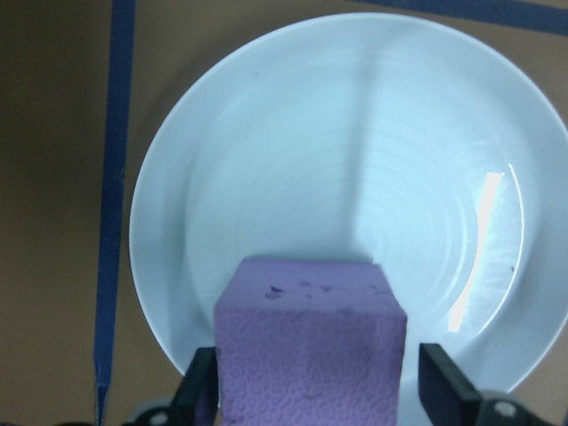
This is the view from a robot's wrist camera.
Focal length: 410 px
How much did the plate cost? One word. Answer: Unknown
i need the depth for point (153, 161) Answer: 6.7 in.
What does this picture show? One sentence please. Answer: A purple block between dark gripper fingers, with a round white plate behind it on a brown surface with blue tape lines.
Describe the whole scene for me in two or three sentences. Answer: A purple block with a pitted, foam-like surface is at the bottom of the view, between two dark gripper fingers and in front of a round white plate. The plate sits on a brown surface marked with dark blue tape lines. A bright light reflection shows on the right side of the plate.
What's the z-distance of point (159, 351) from the camera? Answer: 8.2 in.
